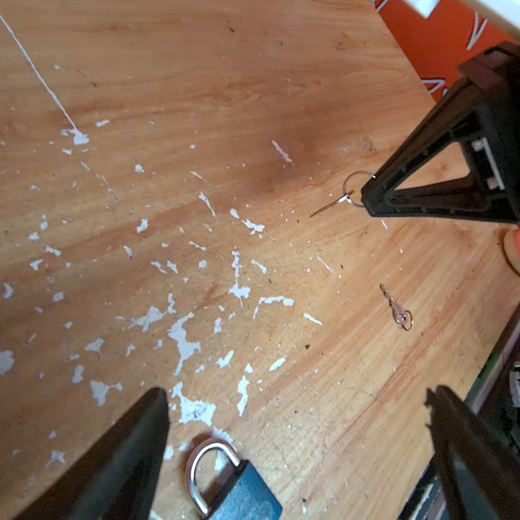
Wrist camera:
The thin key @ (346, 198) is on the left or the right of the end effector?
right
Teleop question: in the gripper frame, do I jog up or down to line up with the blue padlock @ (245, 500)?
down
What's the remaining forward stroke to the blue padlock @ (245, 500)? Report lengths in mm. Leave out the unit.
40
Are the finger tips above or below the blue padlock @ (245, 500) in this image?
Above.
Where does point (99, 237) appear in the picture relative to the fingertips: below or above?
Above.
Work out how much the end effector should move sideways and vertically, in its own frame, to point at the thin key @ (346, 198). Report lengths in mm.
58 to the right / 57 down
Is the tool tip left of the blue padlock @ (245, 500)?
No.
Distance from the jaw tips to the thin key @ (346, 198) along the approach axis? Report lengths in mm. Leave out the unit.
269
